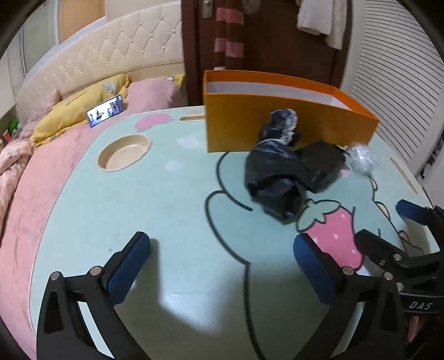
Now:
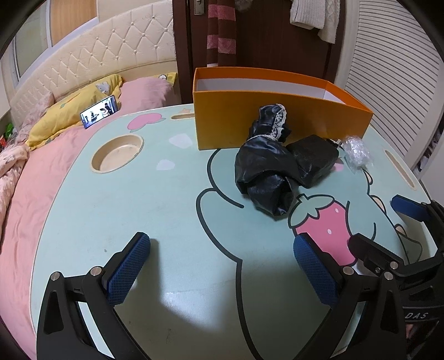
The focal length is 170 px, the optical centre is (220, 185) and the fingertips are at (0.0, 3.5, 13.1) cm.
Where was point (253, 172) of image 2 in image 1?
[263, 175]
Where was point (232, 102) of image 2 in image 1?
[243, 105]
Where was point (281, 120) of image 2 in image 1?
[292, 125]
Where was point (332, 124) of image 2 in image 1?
[339, 130]
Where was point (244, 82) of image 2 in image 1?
[254, 86]
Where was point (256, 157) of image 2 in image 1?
[266, 161]
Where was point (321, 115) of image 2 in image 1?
[328, 121]
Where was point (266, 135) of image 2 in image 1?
[276, 139]
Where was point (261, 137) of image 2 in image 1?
[272, 141]
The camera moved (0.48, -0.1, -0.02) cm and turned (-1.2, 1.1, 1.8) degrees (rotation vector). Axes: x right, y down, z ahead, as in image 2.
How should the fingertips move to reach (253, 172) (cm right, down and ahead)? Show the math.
In image 1: (263, 175)
Lens distortion: small
Corrected for the turn = (263, 175) rotated by (1.2, -1.1, -1.8) degrees = (259, 170)
Disparity in x = 259 - 253 = 6 px, too small to triangulate
Estimated depth: about 11.1 cm
Right of the camera = (x - centre x) * depth / focal length = (253 - 220) * 11.1 / 170 = 2.2 cm
Down from the camera = (y - centre y) * depth / focal length = (172 - 185) * 11.1 / 170 = -0.8 cm
From the fingertips = (right, down, depth) - fingertips = (2.2, -0.8, 11.1) - (0.0, 3.5, 13.1) = (2.2, -4.3, -2.0) cm
Is that point where the fingertips would close? no
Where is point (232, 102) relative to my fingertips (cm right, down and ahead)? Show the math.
In image 1: (243, 105)
Lens distortion: small
Corrected for the turn = (243, 105) rotated by (1.2, -1.1, -1.8) degrees = (237, 100)
Disparity in x = 237 - 232 = 5 px, too small to triangulate
Estimated depth: about 14.0 cm
Right of the camera: about 1.1 cm
Down from the camera: about -7.5 cm
From the fingertips = (right, down, depth) - fingertips = (1.1, -7.5, 14.0) - (0.0, 3.5, 13.1) = (1.1, -11.0, 0.9) cm
Is that point where the fingertips would close? no
